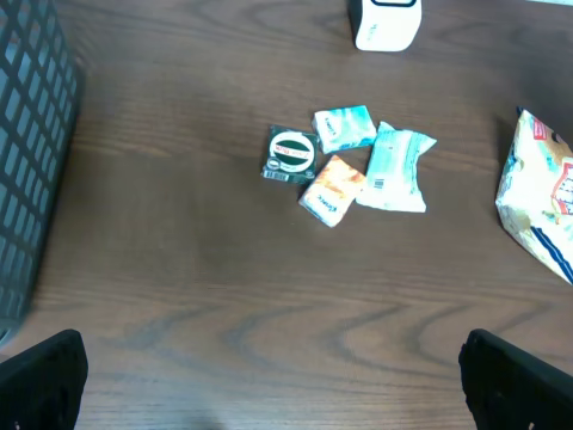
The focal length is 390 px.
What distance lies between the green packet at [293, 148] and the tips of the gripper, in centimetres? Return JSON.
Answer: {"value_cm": 40.5}
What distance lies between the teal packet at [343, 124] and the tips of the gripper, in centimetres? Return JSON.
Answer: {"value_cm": 43.8}
